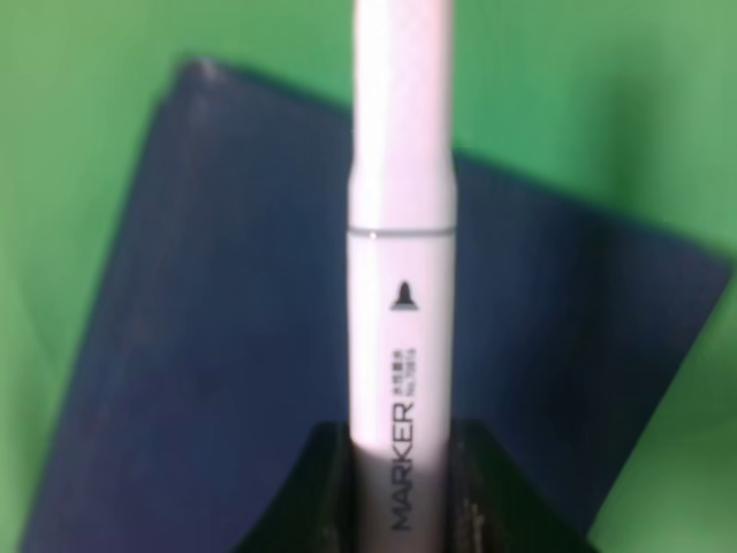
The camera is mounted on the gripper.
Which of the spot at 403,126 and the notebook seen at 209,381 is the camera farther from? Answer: the notebook seen at 209,381
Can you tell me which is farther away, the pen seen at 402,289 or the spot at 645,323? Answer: The spot at 645,323, it's more distant.
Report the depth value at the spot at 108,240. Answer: Around 0.211 m.
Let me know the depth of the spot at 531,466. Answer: Approximately 0.203 m.
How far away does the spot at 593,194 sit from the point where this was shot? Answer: I'd estimate 0.203 m.
